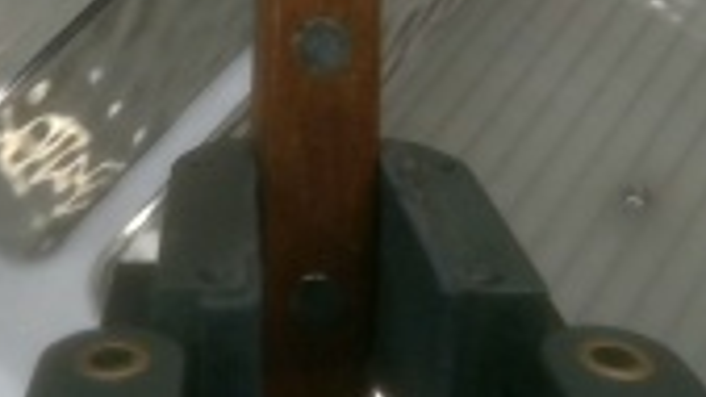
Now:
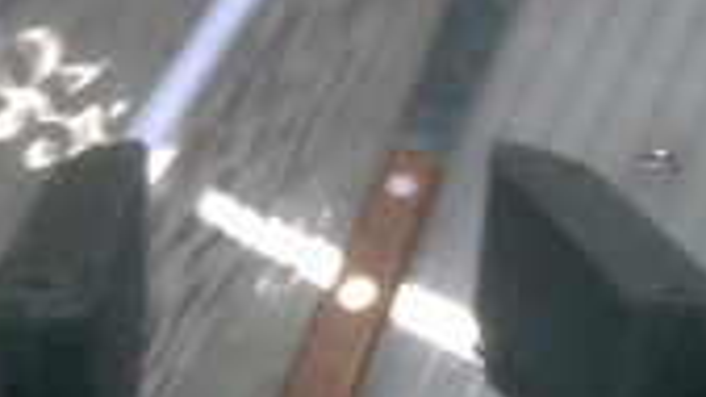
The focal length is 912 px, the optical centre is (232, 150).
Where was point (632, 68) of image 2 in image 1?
[624, 121]
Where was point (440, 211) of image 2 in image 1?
hidden
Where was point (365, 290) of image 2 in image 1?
hidden
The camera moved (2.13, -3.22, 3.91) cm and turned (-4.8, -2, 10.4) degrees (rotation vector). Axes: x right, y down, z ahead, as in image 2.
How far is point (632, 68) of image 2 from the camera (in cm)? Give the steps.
Same point in image 1: (624, 121)
Lens distortion: small
With the camera's turn undone = (624, 121) rotated by (4.8, 2, -10.4) degrees = (647, -32)
Parallax in y = -32 - 68 = -100 px
Pixels from centre = -32 - 150 = -182 px
Depth = (focal length × move down - pixels from centre × move ahead) / parallax = (912 × (-3.22) - (-182) × 3.91) / (-100) = (-2936.64 - (-711.62)) / (-100) = -2225.02 / (-100) = 22.3 cm
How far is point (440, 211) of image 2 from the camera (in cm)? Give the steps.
Same point in image 1: hidden, so can't triangulate
Depth by eye ≈ 21.5 cm
